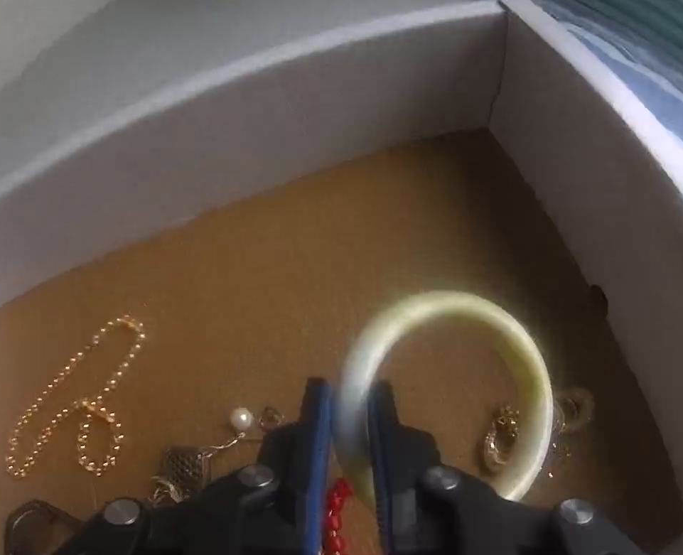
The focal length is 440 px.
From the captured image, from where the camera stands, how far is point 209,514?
69mm

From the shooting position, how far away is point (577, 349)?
0.205 m

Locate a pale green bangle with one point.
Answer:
(525,360)

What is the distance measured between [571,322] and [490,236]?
0.067 m

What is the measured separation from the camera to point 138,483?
0.681ft

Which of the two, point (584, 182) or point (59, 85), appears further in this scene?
point (59, 85)

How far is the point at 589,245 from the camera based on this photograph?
20.7cm

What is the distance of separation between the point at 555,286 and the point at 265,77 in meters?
0.188

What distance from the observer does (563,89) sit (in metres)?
0.182

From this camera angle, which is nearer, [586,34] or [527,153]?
[527,153]

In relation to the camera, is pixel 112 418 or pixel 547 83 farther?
pixel 112 418

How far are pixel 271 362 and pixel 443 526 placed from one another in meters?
0.167

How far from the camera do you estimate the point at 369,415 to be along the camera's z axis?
0.109 meters

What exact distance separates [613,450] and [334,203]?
21.3 centimetres

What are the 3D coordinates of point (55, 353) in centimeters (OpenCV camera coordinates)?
(-19.7, 5.3, 25.2)

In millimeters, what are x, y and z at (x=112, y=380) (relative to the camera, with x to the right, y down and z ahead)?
(-140, 63, 237)

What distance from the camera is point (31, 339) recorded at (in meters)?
0.260

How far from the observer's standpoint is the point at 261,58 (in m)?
0.195
